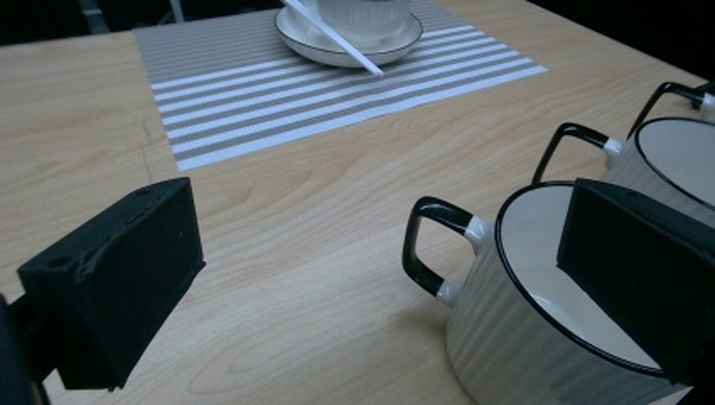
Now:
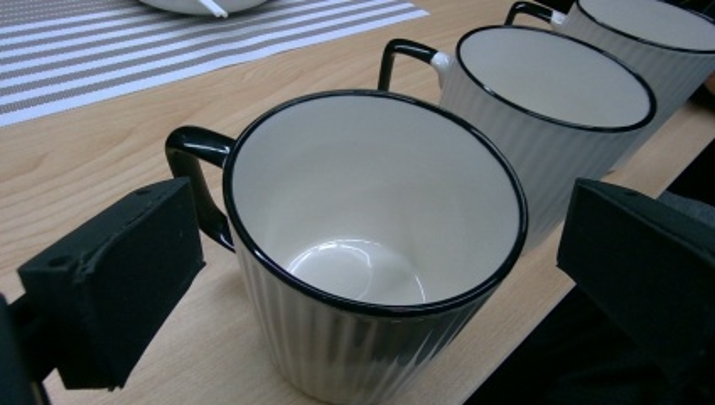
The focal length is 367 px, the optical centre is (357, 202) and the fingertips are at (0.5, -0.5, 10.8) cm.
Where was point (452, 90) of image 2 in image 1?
[623, 172]
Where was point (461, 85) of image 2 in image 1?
[635, 169]
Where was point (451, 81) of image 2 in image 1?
[622, 165]
